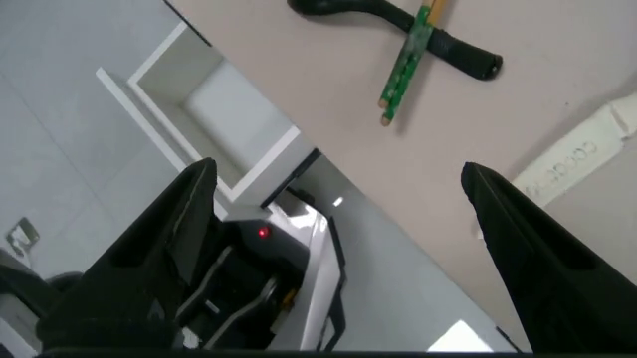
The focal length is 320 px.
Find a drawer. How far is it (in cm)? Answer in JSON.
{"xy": [224, 124], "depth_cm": 69.0}
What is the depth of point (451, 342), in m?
0.902
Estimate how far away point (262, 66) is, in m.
0.255
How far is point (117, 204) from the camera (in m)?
1.226
